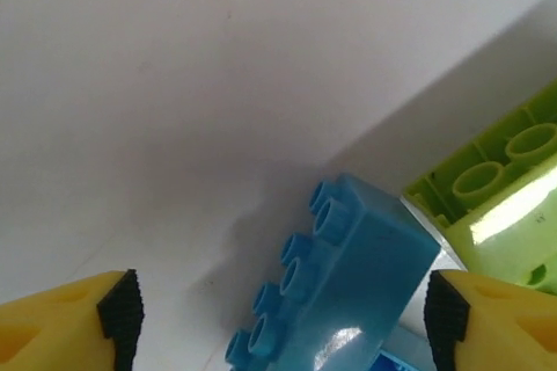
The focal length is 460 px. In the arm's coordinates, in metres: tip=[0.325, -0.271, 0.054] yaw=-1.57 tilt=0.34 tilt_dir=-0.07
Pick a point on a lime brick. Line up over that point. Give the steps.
Lime brick: pixel (534, 182)
Where the gripper would land: (279, 262)
Error right in the picture ≈ 0.053 m
Error up in the picture ≈ 0.022 m
Picture right, in the arm's axes = (cos(yaw), sin(yaw)) = (cos(-1.57), sin(-1.57)) = (0.001, -1.000)
Picture up, in the arm's axes = (-sin(yaw), cos(yaw)) = (1.000, 0.001)
Move = error right × picture right + error up × picture up = 0.053 × (0.001, -1.000) + 0.022 × (1.000, 0.001) = (0.022, -0.053) m
Target = tip + move = (0.325, -0.271) + (0.022, -0.053) = (0.347, -0.324) m
Length of the move = √(0.022² + (-0.053)²) = 0.057 m
Lined up before moving (within 0.02 m)? 0.057 ≥ 0.02, so no
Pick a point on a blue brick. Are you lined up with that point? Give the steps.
Blue brick: pixel (349, 298)
Where the gripper would land: (279, 262)
Error right in the picture ≈ 0.014 m
Error up in the picture ≈ -0.003 m
Picture right, in the arm's axes = (cos(yaw), sin(yaw)) = (cos(-1.57), sin(-1.57)) = (0.001, -1.000)
Picture up, in the arm's axes = (-sin(yaw), cos(yaw)) = (1.000, 0.001)
Move = error right × picture right + error up × picture up = 0.014 × (0.001, -1.000) + (-0.003) × (1.000, 0.001) = (-0.003, -0.014) m
Target = tip + move = (0.325, -0.271) + (-0.003, -0.014) = (0.322, -0.285) m
Length of the move = √((-0.003)² + (-0.014)²) = 0.014 m
Lined up (within 0.02 m)? 0.014 < 0.02, so yes
